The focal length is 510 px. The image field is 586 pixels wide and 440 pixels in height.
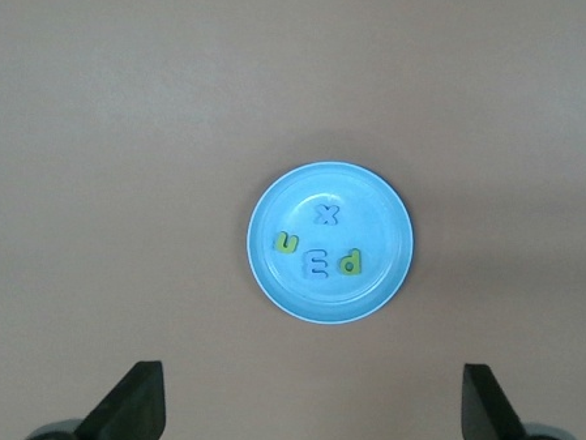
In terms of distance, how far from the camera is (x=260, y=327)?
2.161 ft

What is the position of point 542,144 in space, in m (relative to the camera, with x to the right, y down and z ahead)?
(0.309, -0.094, 0.595)

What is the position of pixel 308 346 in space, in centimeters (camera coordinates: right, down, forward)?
(2.2, 16.2, 65.8)

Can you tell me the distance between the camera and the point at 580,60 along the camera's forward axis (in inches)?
22.65

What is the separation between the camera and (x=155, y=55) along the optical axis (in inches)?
24.27

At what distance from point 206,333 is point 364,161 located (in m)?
0.297

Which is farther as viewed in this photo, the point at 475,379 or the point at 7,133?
the point at 7,133

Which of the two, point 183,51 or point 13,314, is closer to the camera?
point 183,51

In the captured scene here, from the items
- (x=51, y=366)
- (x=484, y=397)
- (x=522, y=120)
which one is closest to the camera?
(x=484, y=397)

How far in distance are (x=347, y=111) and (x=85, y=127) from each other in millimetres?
319

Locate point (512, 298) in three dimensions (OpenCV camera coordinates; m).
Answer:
(0.282, 0.101, 0.627)

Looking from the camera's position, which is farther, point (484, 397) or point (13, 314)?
point (13, 314)

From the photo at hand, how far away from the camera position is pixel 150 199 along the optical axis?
64.4 cm

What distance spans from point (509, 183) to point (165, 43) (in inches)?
17.84

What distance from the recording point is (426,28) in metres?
0.585

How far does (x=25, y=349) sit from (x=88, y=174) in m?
0.242

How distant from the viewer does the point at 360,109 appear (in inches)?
23.88

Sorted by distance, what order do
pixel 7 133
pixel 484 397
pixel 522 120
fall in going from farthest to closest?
pixel 7 133
pixel 522 120
pixel 484 397

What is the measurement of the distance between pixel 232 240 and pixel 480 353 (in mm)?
351

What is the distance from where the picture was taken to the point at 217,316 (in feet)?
2.169

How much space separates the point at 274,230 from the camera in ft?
2.074

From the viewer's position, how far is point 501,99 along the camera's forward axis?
0.590m

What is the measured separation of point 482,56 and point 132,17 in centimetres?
42.1
